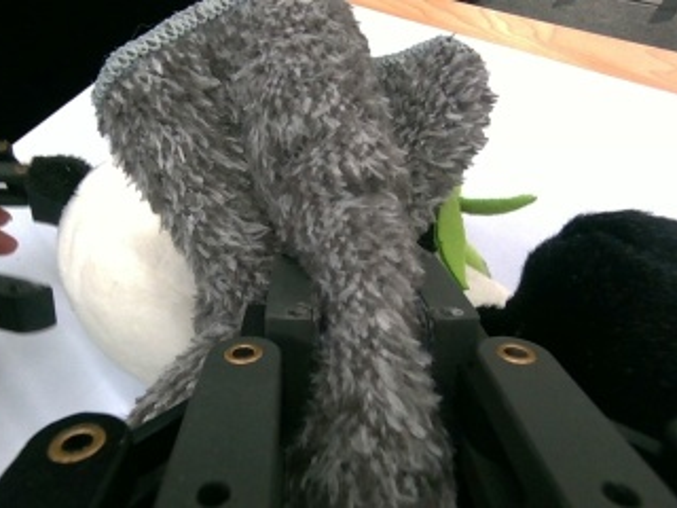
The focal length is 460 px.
### Find the distance between the grey fleece cloth @ x=312, y=180 and the camera. Answer in m.
0.088

### Guess how far pixel x=149, y=64 is from the lens. Answer in m.
0.096

### How far is the grey fleece cloth @ x=312, y=180 to pixel x=371, y=161? Answer in m.
0.012

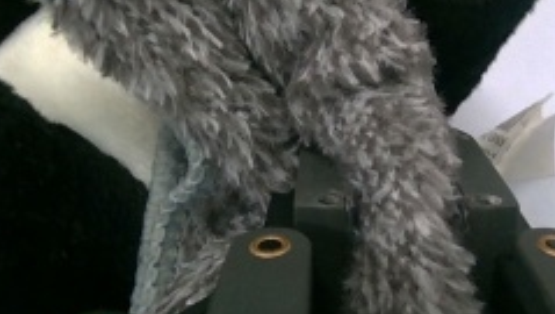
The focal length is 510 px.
### Find the distance between the fuzzy grey cloth @ x=316, y=68 and the camera. Answer in m.
0.089

### Guess how far the white fabric tag @ x=525, y=138 is from the lens. Answer in m.
0.161

### How far is the white fabric tag @ x=525, y=138 to the fuzzy grey cloth @ x=316, y=68? Answer in m.
0.106

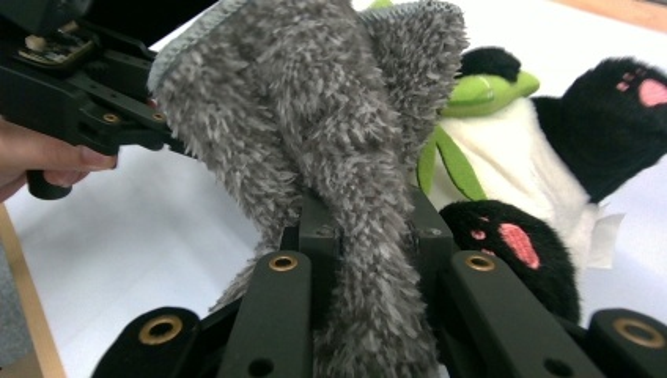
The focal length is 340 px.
### Find the distance between the cloth @ x=315, y=118 and the camera. Answer in m.
0.092

### Guess how far pixel x=384, y=295 is from the lens. Answer in m.
0.072

### How far is the cloth @ x=315, y=118 to pixel x=197, y=257? Answer in m.
0.208

